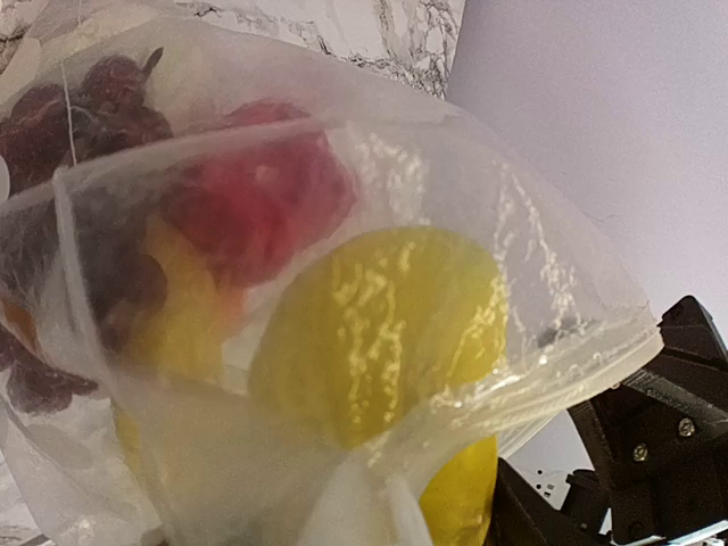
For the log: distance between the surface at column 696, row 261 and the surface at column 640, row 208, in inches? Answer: About 4.7 in
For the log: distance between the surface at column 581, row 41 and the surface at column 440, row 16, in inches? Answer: About 8.6 in
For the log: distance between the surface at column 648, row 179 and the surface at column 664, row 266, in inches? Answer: About 5.1 in
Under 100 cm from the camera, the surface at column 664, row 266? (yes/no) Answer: Yes
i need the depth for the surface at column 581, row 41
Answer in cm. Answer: About 43.2 cm
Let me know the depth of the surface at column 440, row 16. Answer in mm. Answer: About 421 mm
